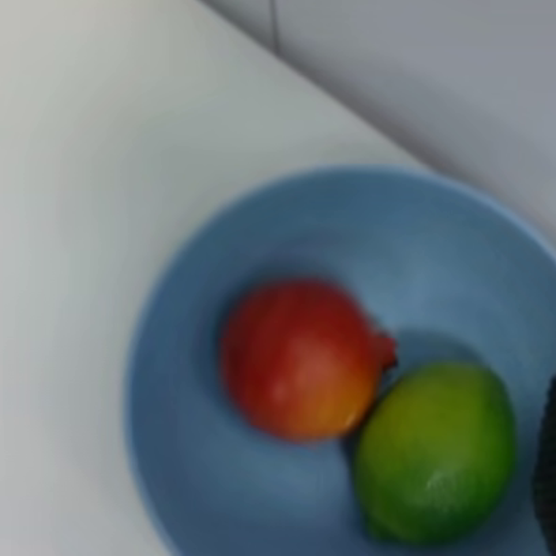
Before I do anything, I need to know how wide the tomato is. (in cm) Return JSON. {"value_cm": 8.0}
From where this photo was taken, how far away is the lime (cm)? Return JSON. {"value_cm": 35.6}
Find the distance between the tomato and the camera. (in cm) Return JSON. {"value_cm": 37.4}
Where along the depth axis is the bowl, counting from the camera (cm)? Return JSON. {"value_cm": 41.6}
